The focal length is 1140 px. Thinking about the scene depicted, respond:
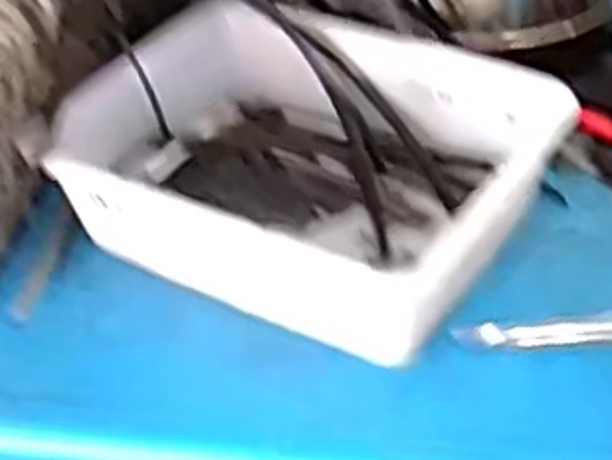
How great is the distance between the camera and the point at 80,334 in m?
0.656

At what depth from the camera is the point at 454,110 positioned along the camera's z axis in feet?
2.325

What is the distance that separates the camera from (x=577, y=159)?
71.6cm

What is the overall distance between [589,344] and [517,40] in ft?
0.912

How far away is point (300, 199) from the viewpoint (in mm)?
720

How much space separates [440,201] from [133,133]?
197 millimetres

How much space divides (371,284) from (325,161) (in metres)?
0.169

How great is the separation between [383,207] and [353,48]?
111 mm

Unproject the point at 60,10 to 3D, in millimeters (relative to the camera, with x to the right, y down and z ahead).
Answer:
(-137, -122, 642)

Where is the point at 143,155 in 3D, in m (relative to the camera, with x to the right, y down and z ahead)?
(-0.104, -0.048, 0.738)

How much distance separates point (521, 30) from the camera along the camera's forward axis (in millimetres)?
794

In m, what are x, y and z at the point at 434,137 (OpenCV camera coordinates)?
(0.081, -0.058, 0.713)

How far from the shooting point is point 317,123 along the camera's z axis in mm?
766

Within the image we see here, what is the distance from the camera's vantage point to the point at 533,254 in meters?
0.669

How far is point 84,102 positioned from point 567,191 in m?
0.301

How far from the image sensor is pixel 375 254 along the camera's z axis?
2.217ft

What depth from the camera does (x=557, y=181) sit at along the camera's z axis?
0.707m
